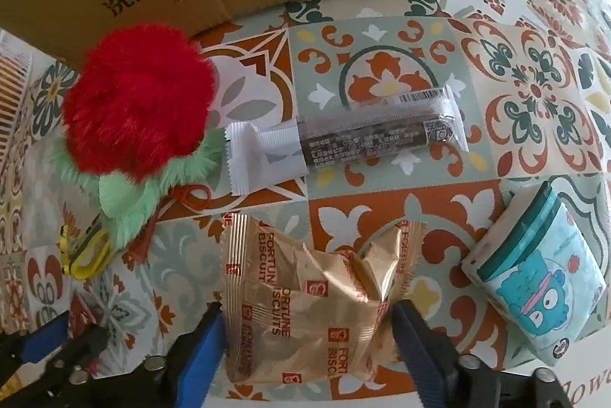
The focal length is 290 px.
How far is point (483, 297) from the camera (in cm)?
11.6
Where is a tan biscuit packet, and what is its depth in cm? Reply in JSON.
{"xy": [305, 313], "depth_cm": 10.1}
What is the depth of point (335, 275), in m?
0.100
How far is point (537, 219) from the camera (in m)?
0.087
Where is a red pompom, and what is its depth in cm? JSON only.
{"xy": [138, 104], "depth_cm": 8.4}
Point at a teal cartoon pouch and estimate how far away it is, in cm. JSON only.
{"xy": [536, 267], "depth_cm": 8.7}
